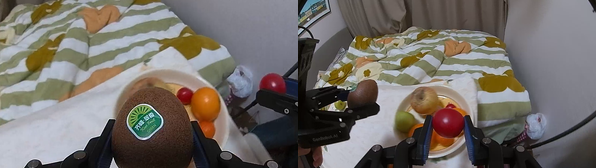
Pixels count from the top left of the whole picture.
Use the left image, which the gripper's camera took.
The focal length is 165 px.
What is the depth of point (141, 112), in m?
0.088
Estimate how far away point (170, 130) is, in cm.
8.4
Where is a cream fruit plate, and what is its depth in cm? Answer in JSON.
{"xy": [224, 124], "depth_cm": 26.1}
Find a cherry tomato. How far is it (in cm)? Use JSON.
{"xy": [185, 95], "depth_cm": 28.9}
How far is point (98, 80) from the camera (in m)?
0.501
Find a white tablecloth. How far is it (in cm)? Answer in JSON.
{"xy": [48, 140], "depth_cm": 23.7}
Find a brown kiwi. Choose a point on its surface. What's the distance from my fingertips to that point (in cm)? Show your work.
Where the fingertips would meet: pixel (153, 124), depth ≈ 13.1 cm
Brown kiwi: pixel (151, 134), depth ≈ 8.1 cm
Ahead = object depth - fingertip depth = 8.1 - 13.1 = -5.0 cm
Right of the fingertips ≈ -0.1 cm
Down from the fingertips ≈ -0.8 cm
Total distance = √(ahead² + right² + down²) = √((-5.0)² + (-0.1)² + (-0.8)²) = 5.1 cm
